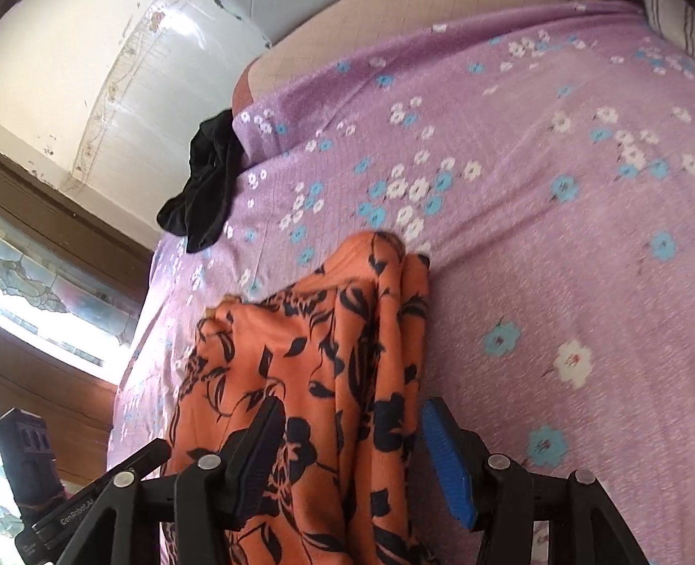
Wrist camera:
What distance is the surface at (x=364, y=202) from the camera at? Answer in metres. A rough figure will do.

approx. 0.32 meters

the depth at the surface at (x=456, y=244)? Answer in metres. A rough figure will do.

approx. 0.22 meters

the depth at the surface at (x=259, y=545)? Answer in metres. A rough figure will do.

approx. 0.11 meters

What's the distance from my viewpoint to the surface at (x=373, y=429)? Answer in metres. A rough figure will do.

approx. 0.12 meters

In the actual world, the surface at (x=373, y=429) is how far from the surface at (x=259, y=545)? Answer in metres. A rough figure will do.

approx. 0.09 meters

